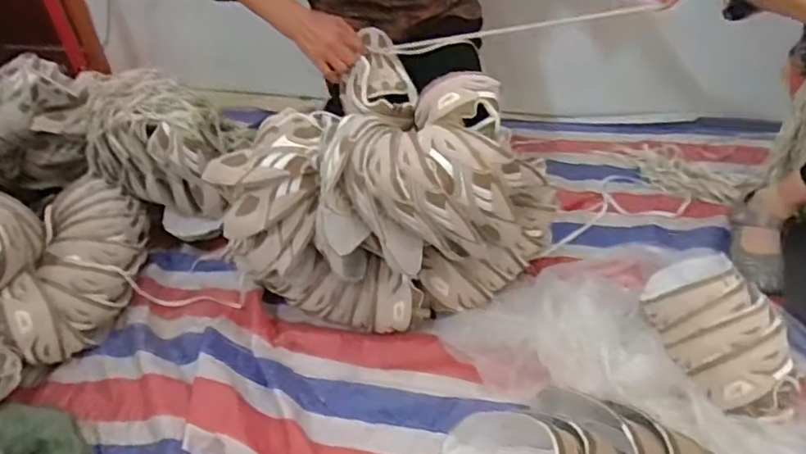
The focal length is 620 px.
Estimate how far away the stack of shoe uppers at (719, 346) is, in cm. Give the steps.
Opposite edges: (661, 269), (792, 415)
True size: about 28.1 cm
Size in the image = sqrt((792 - 661)^2 + (415 - 269)^2) = 196 px
Depth = focal length * true size / size in the image = 620 * 28.1 / 196 = 88.9 cm
